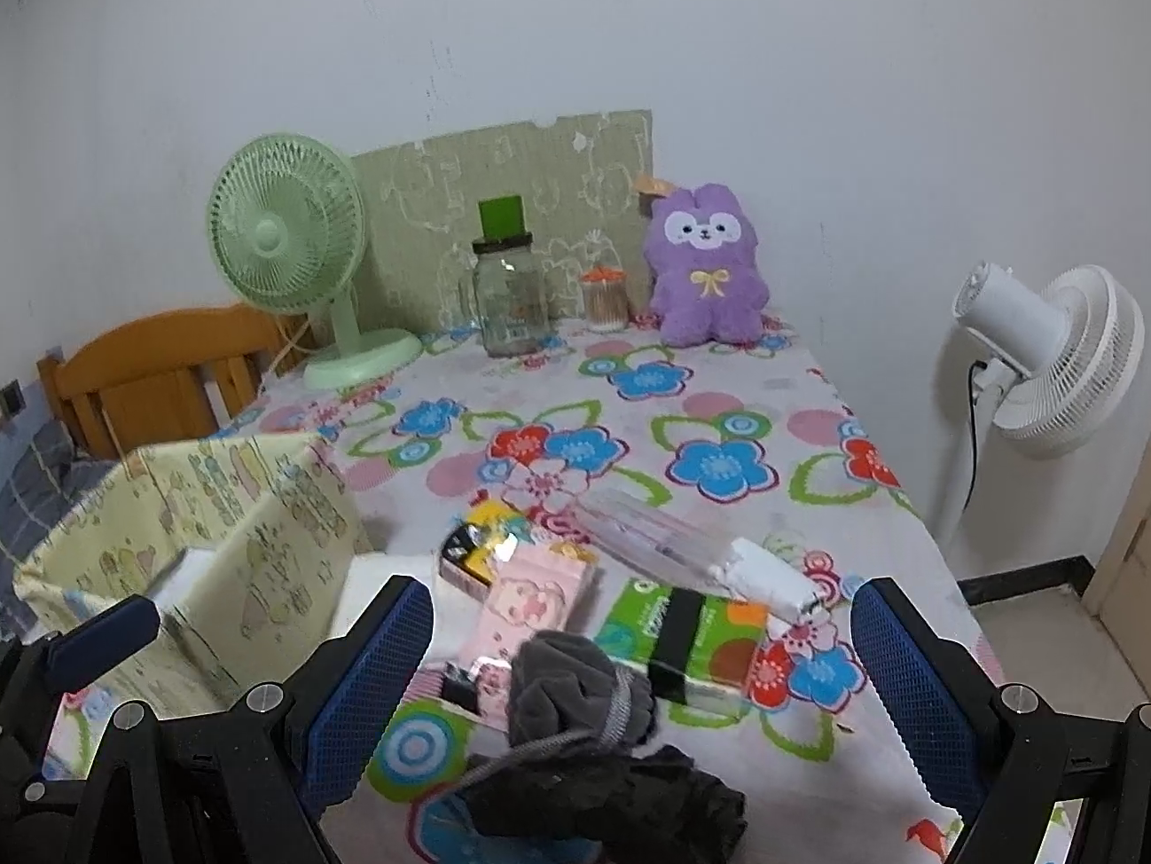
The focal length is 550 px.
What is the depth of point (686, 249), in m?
0.61
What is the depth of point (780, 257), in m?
0.71
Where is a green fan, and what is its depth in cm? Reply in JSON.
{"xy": [287, 233], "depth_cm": 47.1}
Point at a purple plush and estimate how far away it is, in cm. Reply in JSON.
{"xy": [700, 241], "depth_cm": 60.4}
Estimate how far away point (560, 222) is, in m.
0.70
